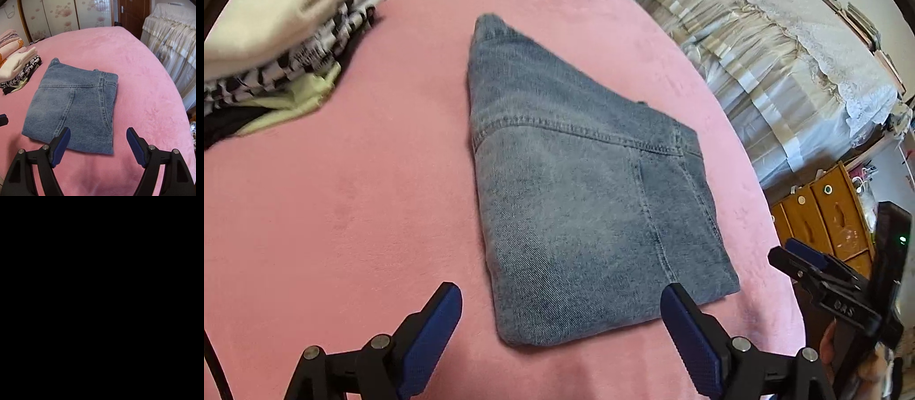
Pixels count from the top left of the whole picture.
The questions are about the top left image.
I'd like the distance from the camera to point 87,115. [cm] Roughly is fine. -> I'd say 24 centimetres.
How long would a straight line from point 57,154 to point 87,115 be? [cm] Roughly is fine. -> Somewhere around 17 centimetres.
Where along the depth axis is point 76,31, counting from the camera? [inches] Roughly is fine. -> Around 41 inches.
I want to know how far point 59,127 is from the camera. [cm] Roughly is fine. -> About 21 centimetres.
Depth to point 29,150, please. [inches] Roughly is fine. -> Around 7 inches.
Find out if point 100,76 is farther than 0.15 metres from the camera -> yep
